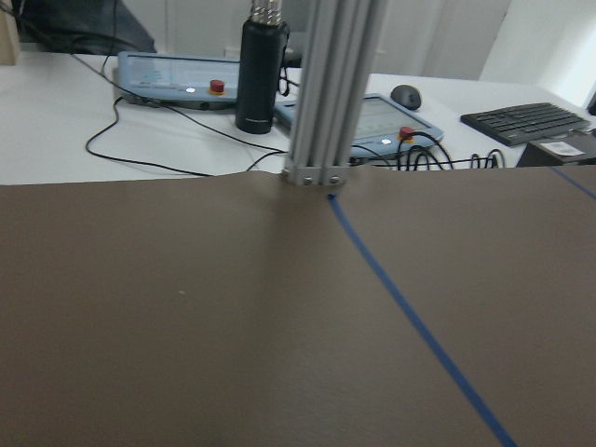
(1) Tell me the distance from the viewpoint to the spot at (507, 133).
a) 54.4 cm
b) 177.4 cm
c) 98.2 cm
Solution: c)
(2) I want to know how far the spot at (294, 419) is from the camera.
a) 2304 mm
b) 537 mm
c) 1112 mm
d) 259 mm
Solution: d)
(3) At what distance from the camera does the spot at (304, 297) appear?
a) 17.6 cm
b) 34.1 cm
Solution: b)
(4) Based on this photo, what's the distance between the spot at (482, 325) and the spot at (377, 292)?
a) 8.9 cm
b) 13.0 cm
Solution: a)
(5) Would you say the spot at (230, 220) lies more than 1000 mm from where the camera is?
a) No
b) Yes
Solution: a)
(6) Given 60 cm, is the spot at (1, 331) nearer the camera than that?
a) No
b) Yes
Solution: b)
